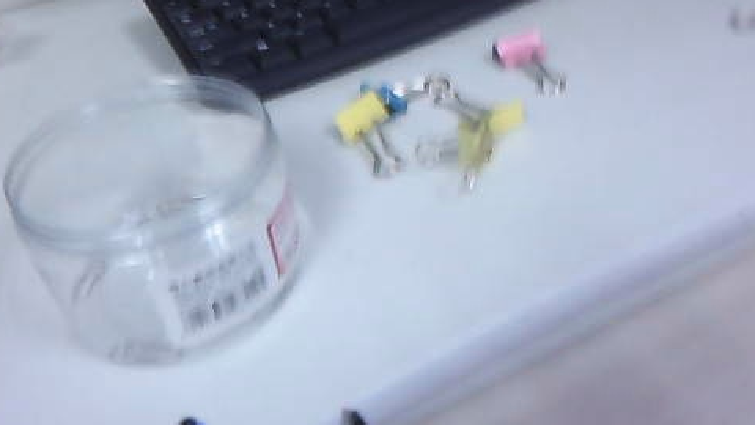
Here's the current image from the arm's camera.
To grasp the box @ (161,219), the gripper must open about 9.6cm.
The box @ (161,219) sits 23.2cm from the camera.
